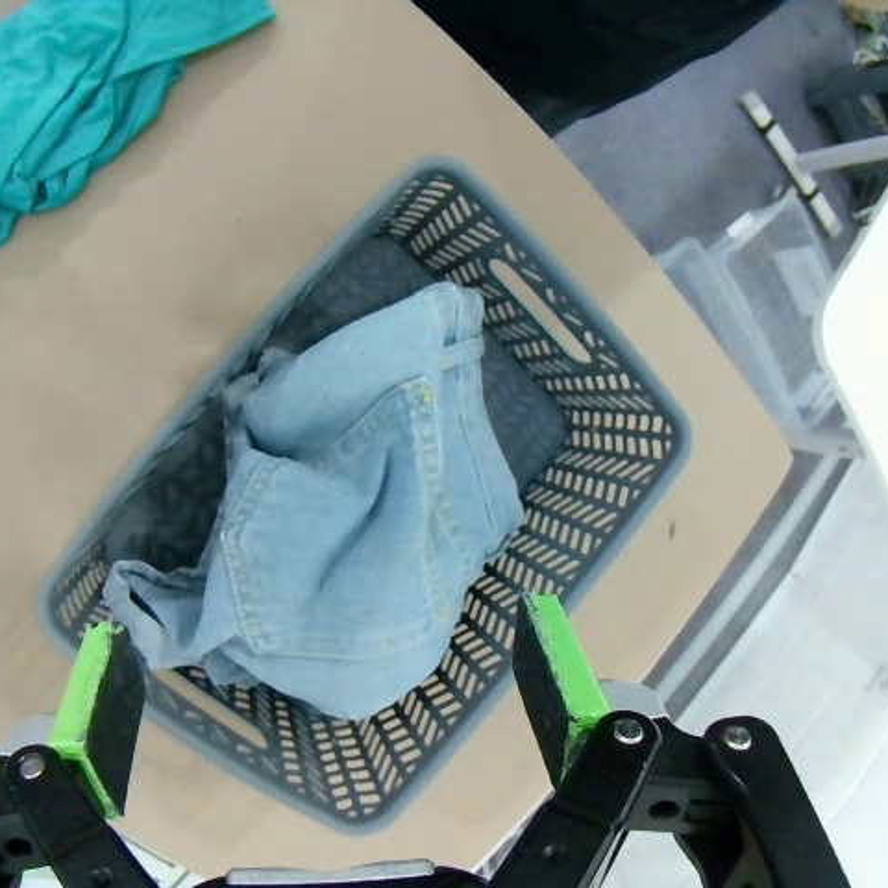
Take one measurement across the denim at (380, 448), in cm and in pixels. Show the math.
Actual span ≈ 26.2 cm
Endpoints: (232, 684), (477, 296)
Span in pixels = √((477 - 232)² + (684 - 296)²) = 459 px
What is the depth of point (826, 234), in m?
1.65
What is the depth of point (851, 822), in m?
1.03
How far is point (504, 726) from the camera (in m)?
0.49
